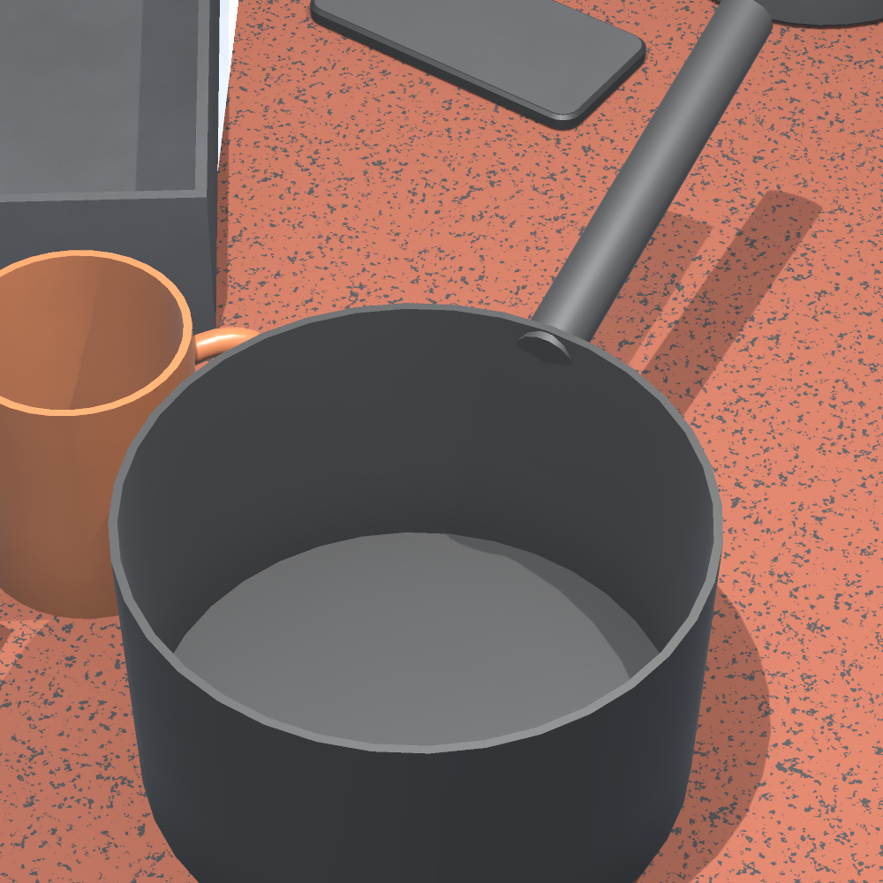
1. please estimate depth for the mug at (75, 457)
A rough figure will do.
108 cm
2. how far away is pixel (268, 203) from the camera in this shot
A rough figure will do.
130 cm
3. Give the depth of pixel (422, 836) relative to the camera. A rough figure will do.
99 cm
4. Quick one: how much further out is pixel (660, 278) than pixel (632, 474)? A rough figure will do.
18 cm
5. How far does the camera sit from the pot at (432, 574)? A rough figure will do.
116 cm
6. Please report the distance between the lens and pixel (0, 249). A rough figure will do.
121 cm
7. Let me know the depth of pixel (524, 484). A rough figure will do.
114 cm
8. From the camera, how far is pixel (527, 134)? A rough figure will do.
134 cm
